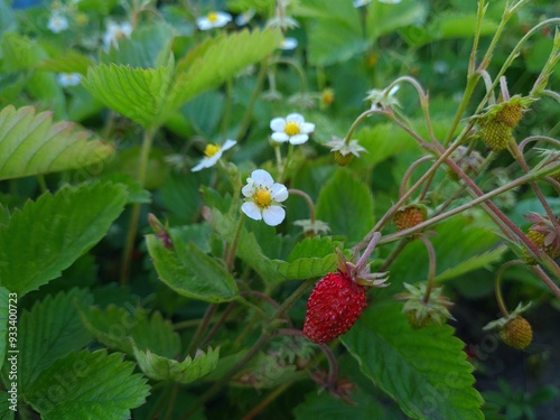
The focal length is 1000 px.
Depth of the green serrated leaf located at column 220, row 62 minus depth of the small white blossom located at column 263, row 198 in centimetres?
4.3 centimetres, approximately.
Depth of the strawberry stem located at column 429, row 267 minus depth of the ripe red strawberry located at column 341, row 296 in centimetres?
3.2 centimetres, approximately.
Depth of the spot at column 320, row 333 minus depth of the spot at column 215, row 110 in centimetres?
-14.0 centimetres, approximately.
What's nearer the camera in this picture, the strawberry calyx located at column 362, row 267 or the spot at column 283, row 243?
Pretty sure it's the strawberry calyx located at column 362, row 267.
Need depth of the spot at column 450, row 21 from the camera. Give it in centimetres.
Roughly 35.0 centimetres from the viewpoint.
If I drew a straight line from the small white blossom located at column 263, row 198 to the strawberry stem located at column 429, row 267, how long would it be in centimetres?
Approximately 4.5 centimetres.
